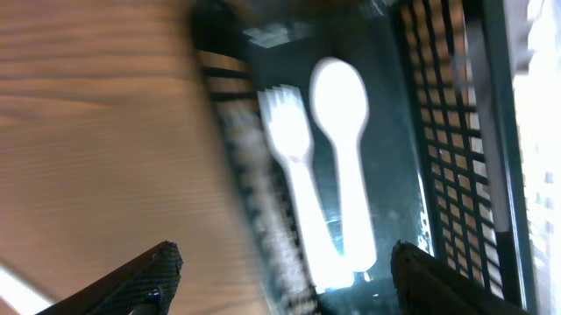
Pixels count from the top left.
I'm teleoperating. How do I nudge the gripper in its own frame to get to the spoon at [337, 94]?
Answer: right by 40mm, up by 23mm, forward by 132mm
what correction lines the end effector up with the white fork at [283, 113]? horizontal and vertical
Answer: right by 1mm, up by 9mm
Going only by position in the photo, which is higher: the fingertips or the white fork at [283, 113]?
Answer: the white fork at [283, 113]
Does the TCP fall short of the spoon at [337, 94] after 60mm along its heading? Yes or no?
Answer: yes
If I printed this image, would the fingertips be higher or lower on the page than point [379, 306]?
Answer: higher
